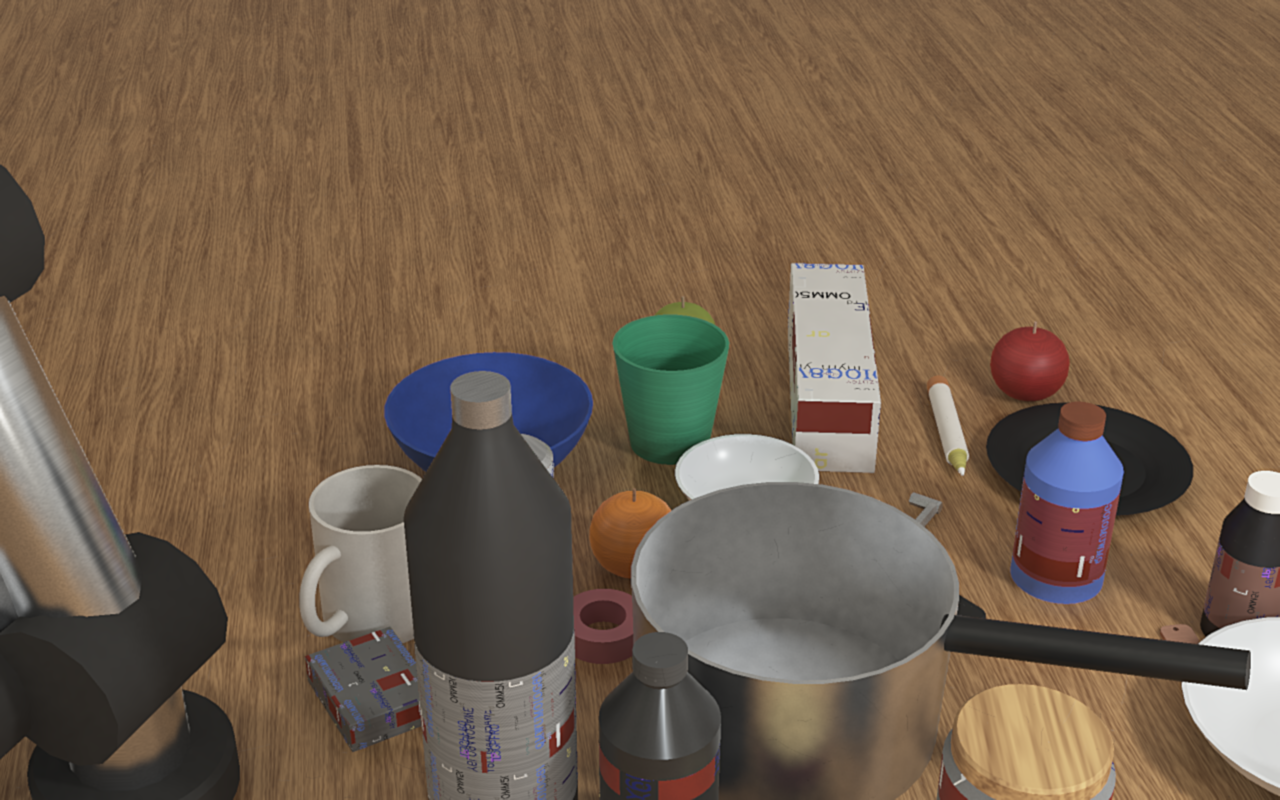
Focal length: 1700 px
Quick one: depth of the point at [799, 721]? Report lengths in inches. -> I'd estimate 38.3 inches.
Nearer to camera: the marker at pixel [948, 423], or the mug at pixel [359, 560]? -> The mug sits closer.
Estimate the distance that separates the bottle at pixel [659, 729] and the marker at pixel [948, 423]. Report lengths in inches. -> Somewhere around 21.1 inches.
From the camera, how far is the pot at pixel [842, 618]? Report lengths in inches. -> Around 45.9 inches.
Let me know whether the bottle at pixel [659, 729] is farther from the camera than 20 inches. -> yep
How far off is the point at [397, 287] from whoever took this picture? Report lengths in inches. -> The depth is 62.9 inches.
